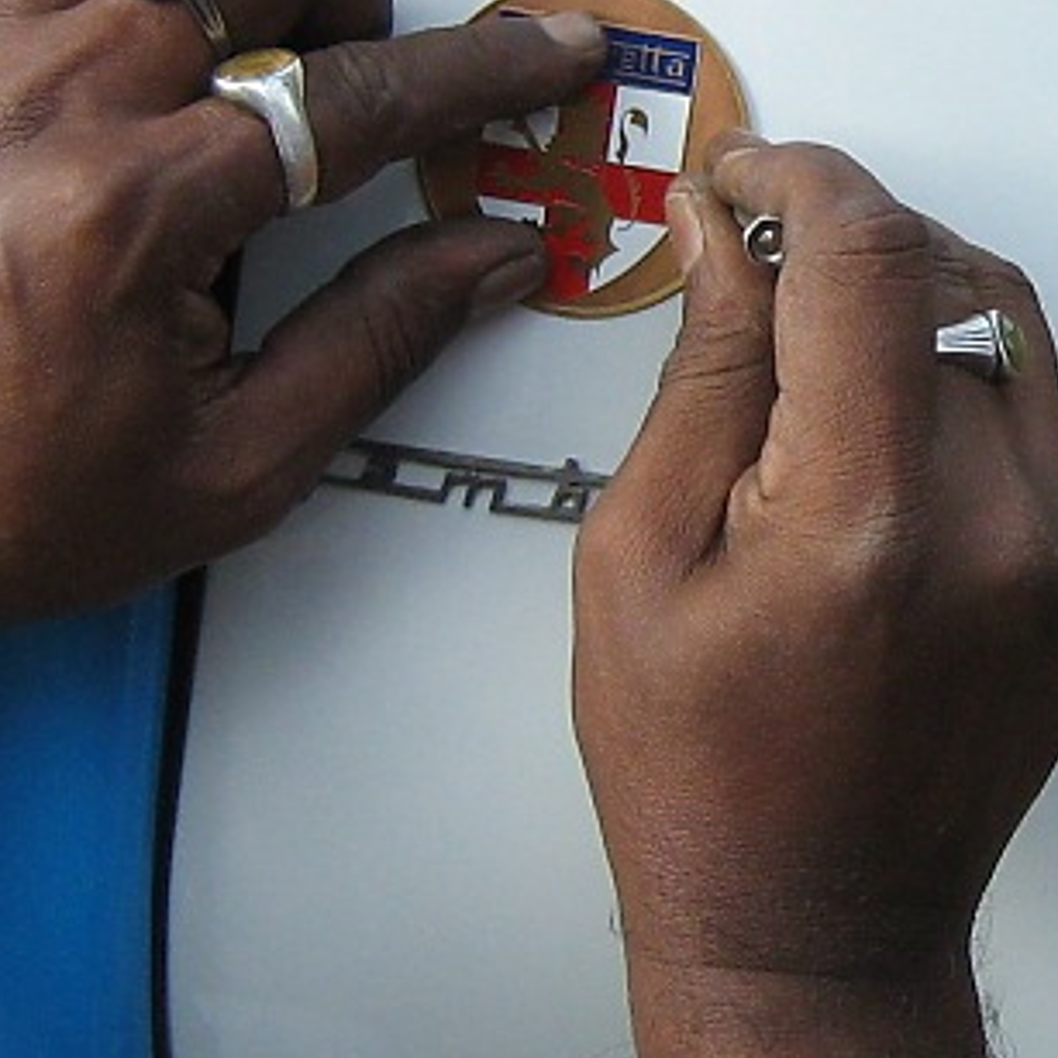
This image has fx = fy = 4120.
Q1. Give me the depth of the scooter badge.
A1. 910 mm

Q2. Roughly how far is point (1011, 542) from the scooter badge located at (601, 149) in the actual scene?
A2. 145 mm

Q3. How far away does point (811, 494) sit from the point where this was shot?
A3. 821 mm

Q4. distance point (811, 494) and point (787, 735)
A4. 48 mm

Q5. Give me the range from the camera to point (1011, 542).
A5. 829 mm

